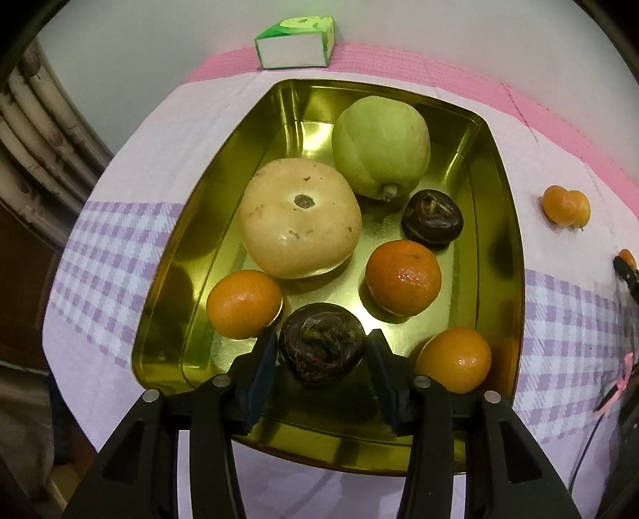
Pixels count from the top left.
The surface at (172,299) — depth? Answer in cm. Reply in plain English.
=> Seen from the camera, the surface at (172,299) lies at a depth of 11.4 centimeters.
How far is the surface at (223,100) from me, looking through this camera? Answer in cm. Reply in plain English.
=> From where the picture was taken, the surface at (223,100) is about 23.3 centimeters away.
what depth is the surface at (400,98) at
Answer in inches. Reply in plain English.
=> Looking through the camera, the surface at (400,98) is about 6.0 inches away.
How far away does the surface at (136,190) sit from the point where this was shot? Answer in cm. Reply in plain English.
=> The camera sees the surface at (136,190) at a depth of 18.8 centimeters.
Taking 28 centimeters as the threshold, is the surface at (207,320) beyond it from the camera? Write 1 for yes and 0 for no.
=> 0
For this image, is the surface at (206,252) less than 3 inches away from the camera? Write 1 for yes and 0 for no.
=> 0
